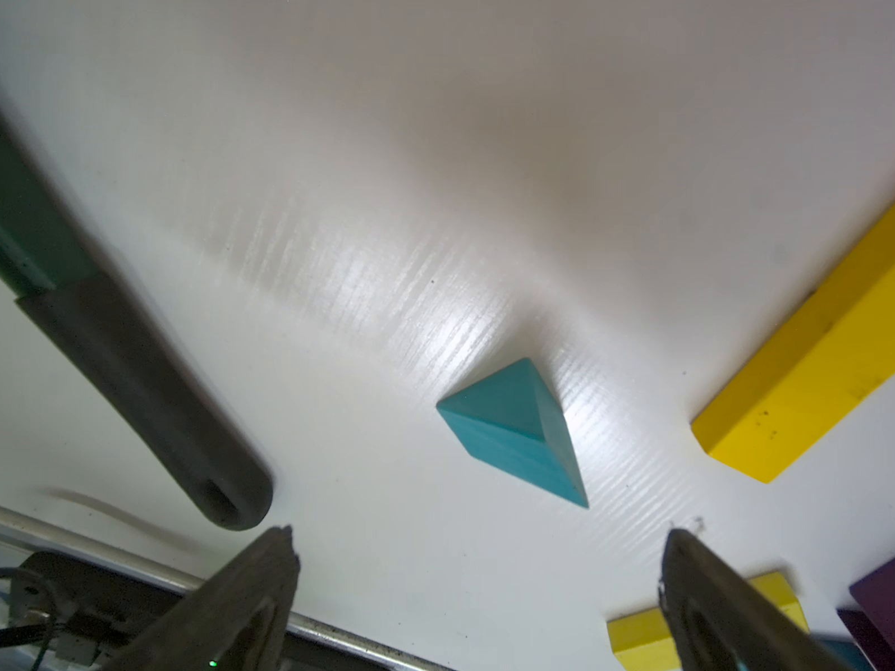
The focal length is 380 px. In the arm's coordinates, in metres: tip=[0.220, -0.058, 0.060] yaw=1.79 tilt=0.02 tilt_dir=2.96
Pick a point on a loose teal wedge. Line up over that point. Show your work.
Loose teal wedge: pixel (514, 434)
Where the gripper would land: (477, 442)
Gap right in the image: about 0.011 m
Gap up in the image: about 0.014 m
Image right, in the arm's axes = (cos(yaw), sin(yaw)) = (cos(1.79), sin(1.79)) = (-0.217, 0.976)
Image up, in the arm's axes = (-sin(yaw), cos(yaw)) = (-0.976, -0.217)
Move = gap right * image right + gap up * image up = 0.011 * (-0.217, 0.976) + 0.014 * (-0.976, -0.217) = (-0.016, 0.008) m
New position = tip + move = (0.220, -0.058) + (-0.016, 0.008) = (0.204, -0.050) m
Distance to move = sqrt((-0.016)^2 + 0.008^2) = 0.018 m
Lined up to begin with (within 0.02 m)? 0.018 < 0.02, so yes
